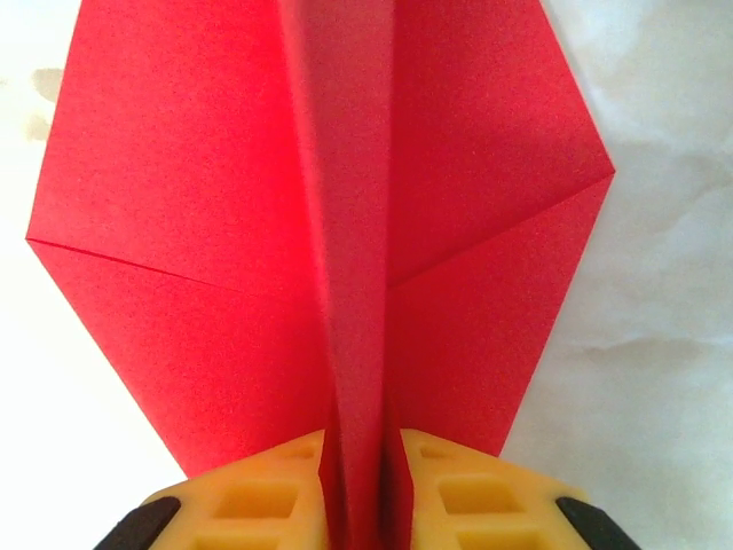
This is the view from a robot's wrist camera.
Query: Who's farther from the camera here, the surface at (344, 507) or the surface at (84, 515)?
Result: surface at (84, 515)
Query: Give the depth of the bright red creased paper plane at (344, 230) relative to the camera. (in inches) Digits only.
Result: 3.4
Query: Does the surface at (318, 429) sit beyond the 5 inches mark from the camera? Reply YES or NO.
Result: NO
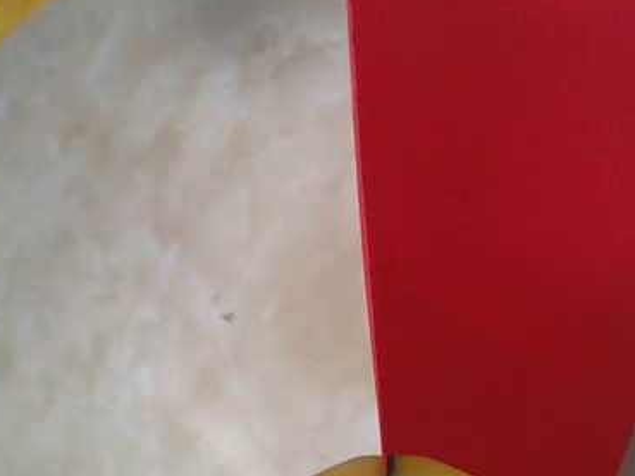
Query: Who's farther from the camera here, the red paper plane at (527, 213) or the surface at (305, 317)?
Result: surface at (305, 317)
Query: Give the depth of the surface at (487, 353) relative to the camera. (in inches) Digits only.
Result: 5.1
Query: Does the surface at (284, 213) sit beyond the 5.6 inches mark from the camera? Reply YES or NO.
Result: YES
